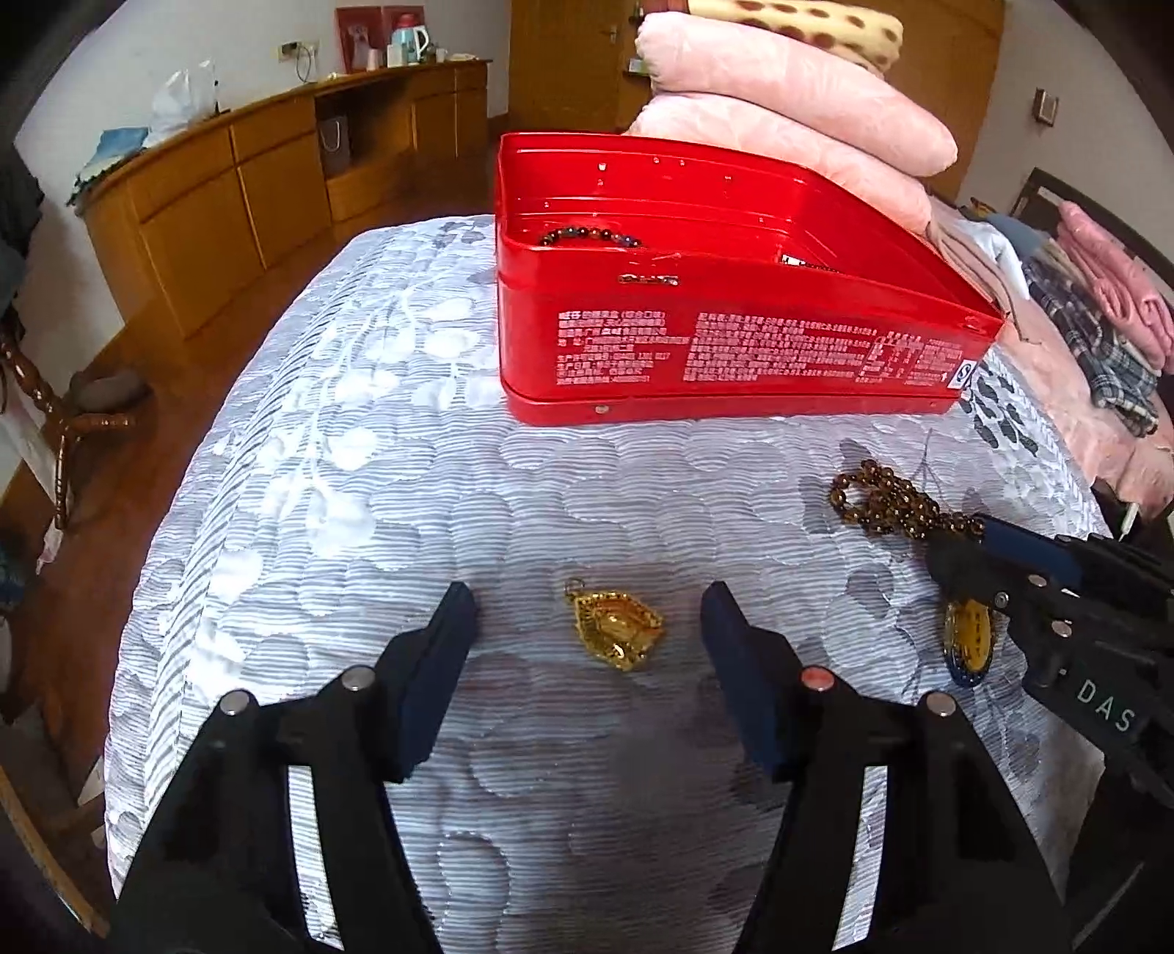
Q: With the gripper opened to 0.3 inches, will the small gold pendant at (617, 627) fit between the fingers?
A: no
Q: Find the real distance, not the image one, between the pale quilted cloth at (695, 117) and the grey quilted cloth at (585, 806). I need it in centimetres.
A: 93.8 centimetres
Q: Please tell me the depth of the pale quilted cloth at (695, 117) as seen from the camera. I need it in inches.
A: 24.2 inches
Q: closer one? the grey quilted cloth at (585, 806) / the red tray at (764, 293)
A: the grey quilted cloth
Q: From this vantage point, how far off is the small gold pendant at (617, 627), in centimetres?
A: 11.5 centimetres
